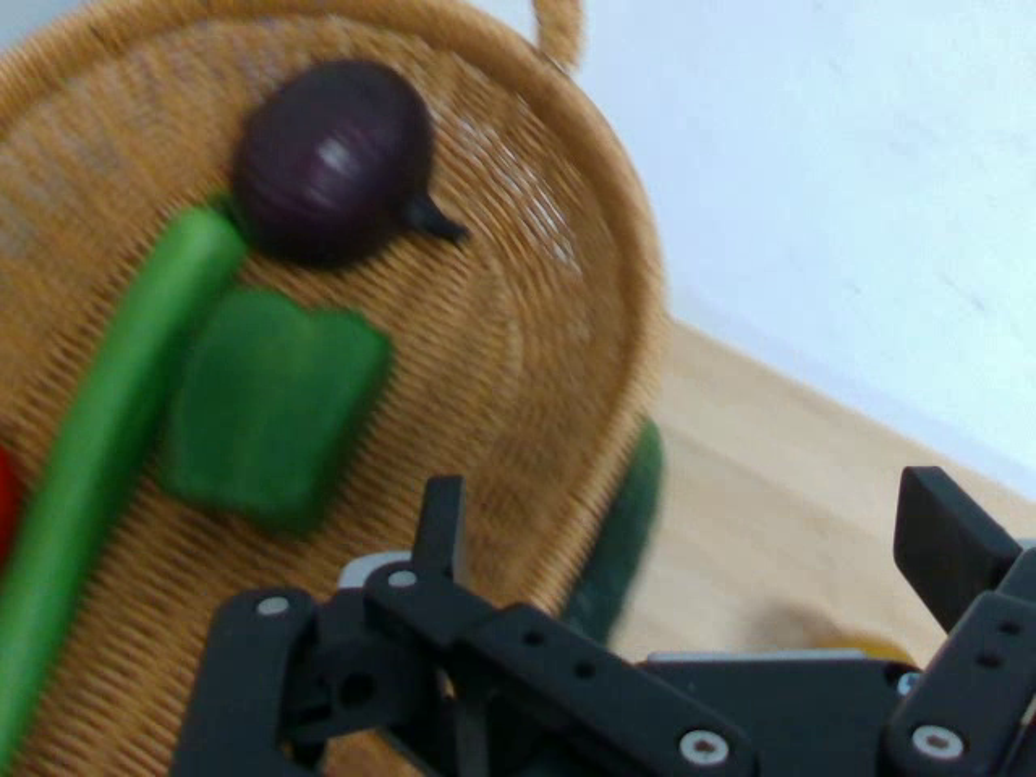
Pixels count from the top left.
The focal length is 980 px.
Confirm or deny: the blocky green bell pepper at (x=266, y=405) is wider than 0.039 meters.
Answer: yep
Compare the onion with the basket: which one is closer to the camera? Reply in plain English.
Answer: It's the onion.
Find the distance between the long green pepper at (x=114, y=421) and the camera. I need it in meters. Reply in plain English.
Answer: Its depth is about 0.35 meters.
